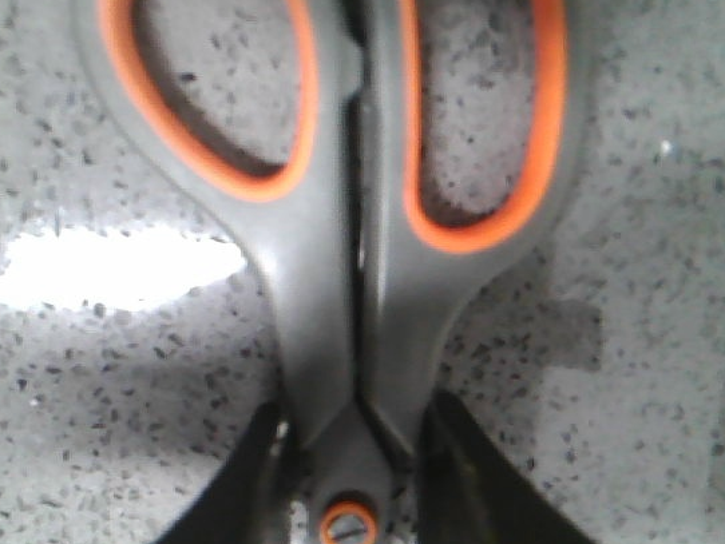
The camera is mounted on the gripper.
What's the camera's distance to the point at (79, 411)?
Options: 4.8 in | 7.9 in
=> 4.8 in
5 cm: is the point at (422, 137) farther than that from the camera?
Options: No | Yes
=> Yes
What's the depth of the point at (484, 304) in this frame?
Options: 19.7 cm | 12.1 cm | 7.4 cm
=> 12.1 cm
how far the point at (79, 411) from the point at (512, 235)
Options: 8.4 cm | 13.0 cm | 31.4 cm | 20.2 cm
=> 8.4 cm
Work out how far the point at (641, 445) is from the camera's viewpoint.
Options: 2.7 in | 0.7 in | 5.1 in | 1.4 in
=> 5.1 in
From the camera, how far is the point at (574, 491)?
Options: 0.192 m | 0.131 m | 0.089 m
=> 0.131 m
